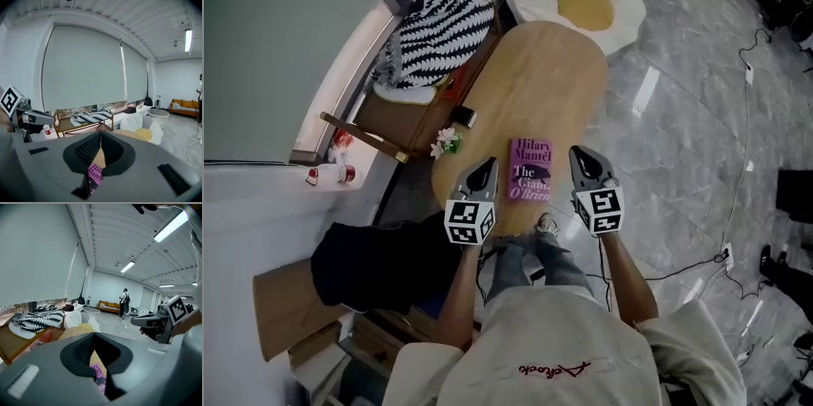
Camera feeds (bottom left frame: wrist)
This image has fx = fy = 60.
**Question:** From the camera, how far is the point at (125, 322) (feet)? Reply in plain English.
**Answer:** The camera sees the point at (125, 322) at a depth of 9.6 ft.

**Question:** From the camera, how far is the point at (89, 255) (feet)? Reply in plain English.
**Answer:** The camera sees the point at (89, 255) at a depth of 6.9 ft.

**Question:** From the camera, how far is the point at (67, 336) (feet)? Reply in plain English.
**Answer:** The camera sees the point at (67, 336) at a depth of 1.9 ft.

**Question:** From the camera, how far is the point at (105, 314) (feet)? Reply in plain English.
**Answer:** The camera sees the point at (105, 314) at a depth of 11.0 ft.

**Question:** From the camera, how far is the point at (125, 302) (feet)? Reply in plain English.
**Answer:** The camera sees the point at (125, 302) at a depth of 11.4 ft.

**Question:** From the camera, how far is the point at (106, 257) (feet)? Reply in plain English.
**Answer:** The camera sees the point at (106, 257) at a depth of 8.1 ft.

**Question:** camera to the point at (86, 265) distance pls
Report lengths in feet. Reply in plain English.
**Answer:** In this image, the depth of the point at (86, 265) is roughly 8.3 ft.

**Question:** Any idea how far the point at (105, 314) is from the point at (67, 336) (feet)? Reply in plain English.
**Answer:** The straight-line distance between the point at (105, 314) and the point at (67, 336) is 9.4 ft.

